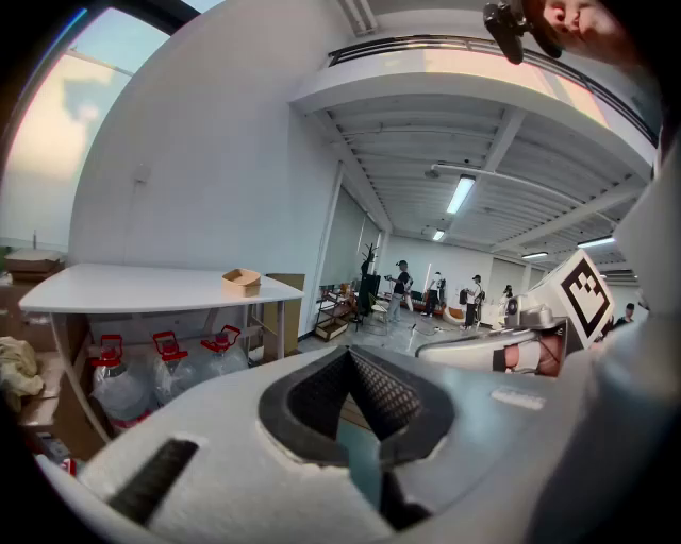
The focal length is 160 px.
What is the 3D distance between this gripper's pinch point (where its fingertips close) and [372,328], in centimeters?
339.9

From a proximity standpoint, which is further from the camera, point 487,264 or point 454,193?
point 487,264

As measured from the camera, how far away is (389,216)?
4.650 meters

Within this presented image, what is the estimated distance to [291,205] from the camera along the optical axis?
5.037ft

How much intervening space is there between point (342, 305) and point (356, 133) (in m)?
2.604

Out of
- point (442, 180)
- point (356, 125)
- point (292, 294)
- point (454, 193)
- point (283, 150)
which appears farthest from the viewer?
point (442, 180)

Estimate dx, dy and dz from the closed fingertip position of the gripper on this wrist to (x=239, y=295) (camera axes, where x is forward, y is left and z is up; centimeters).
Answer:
(46.8, 42.5, -5.0)

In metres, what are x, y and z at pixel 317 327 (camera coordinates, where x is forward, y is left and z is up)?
(2.468, 0.413, -0.922)

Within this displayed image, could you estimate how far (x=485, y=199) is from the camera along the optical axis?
2103 millimetres

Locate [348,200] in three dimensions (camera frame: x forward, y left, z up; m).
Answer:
(2.943, -0.098, 1.359)

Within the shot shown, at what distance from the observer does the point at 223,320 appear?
94.1cm

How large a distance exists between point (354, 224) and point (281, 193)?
2.269 metres

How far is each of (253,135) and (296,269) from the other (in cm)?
140.5

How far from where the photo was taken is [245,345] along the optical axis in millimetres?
1097

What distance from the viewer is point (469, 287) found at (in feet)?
14.750

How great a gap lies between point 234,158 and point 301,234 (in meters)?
1.032

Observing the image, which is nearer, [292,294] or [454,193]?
[292,294]

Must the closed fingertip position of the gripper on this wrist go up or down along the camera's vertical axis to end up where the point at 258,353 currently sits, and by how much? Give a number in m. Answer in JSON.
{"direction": "down", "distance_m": 0.769}

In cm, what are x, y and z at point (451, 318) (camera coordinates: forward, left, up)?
(443.3, -344.4, -152.6)

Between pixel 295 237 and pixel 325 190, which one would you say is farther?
pixel 325 190

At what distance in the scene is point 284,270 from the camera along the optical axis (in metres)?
1.674

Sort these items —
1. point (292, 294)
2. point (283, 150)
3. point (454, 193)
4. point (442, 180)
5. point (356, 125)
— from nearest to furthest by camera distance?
point (292, 294) → point (283, 150) → point (356, 125) → point (454, 193) → point (442, 180)

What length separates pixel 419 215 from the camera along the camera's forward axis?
389.4cm

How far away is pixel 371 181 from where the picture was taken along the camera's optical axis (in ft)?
9.388

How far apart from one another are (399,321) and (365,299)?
1.249 metres

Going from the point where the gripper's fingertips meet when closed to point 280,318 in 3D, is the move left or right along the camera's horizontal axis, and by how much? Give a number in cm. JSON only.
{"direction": "left", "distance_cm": 36.7}

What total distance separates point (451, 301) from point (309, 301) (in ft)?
15.778
